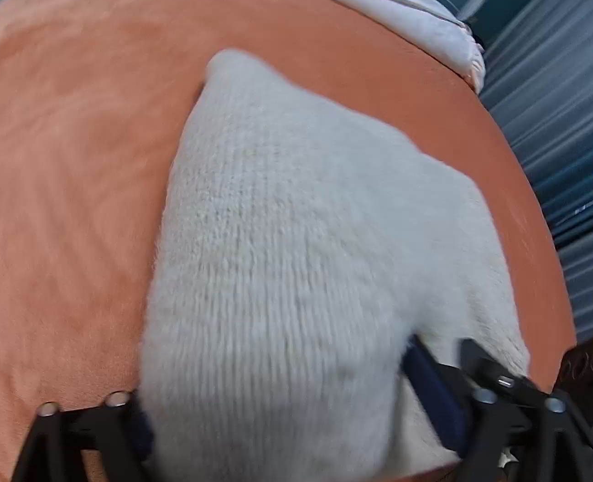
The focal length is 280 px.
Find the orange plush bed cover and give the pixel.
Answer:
[48, 184]

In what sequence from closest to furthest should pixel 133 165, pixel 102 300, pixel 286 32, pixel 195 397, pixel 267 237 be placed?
pixel 195 397, pixel 267 237, pixel 102 300, pixel 133 165, pixel 286 32

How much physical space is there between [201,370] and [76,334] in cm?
9.3

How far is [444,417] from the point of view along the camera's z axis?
63 millimetres

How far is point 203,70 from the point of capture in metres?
0.22

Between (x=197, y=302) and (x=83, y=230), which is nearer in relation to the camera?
(x=197, y=302)

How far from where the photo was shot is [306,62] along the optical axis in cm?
31.7

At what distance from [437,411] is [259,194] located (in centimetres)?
9.8

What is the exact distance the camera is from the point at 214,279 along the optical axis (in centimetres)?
8.4

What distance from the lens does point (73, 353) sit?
0.326ft

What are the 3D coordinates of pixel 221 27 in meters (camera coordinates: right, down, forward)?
(-0.098, -0.283, 0.281)

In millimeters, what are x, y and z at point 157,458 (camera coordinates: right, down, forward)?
(-45, 68, 61)

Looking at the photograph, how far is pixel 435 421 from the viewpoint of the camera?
6.7 centimetres

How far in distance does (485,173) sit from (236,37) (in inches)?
20.60

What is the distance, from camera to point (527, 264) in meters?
0.43

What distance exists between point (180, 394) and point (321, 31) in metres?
0.56

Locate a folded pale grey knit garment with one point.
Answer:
(309, 247)

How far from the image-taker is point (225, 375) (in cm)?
7.1

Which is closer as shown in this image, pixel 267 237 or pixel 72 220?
pixel 267 237
